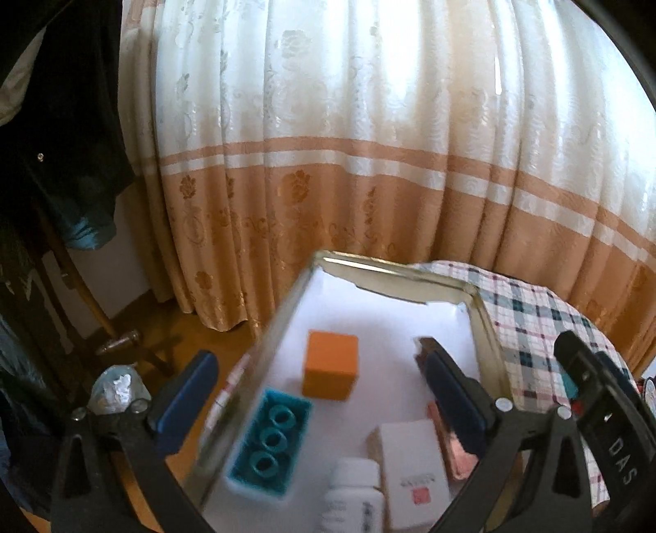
Q: Estimate the distance from the camera to the tin seen at (488,324). (in mm) Answer in JSON.
A: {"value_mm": 206}
Q: Depth of the spot at (220,97) from the viewer? (in mm) Answer in JSON.
A: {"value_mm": 464}
Q: Answer this for the image: the spot at (523,265) closer to the camera than the spot at (511,165)? Answer in JSON.
A: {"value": false}
Q: Is it the case that the spot at (412,199) lies farther from the camera than the spot at (249,287)? Answer in JSON.
A: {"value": false}
Q: Roughly how far is the tin seen at (488,324) from the spot at (220,97) in the actual scene? (in mm) Answer in JSON.
A: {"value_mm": 697}
Q: Tell me if the spot at (289,433) is farther away than the spot at (157,171). Answer in JSON.
A: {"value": false}
Q: From the spot at (249,287), how far is the spot at (412,199)? (in mm) Answer in JSON.
A: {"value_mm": 532}
Q: Estimate how far the spot at (157,171) lies from the spot at (289,433) in the physical scene. (in mm) Answer in JSON.
A: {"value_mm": 927}
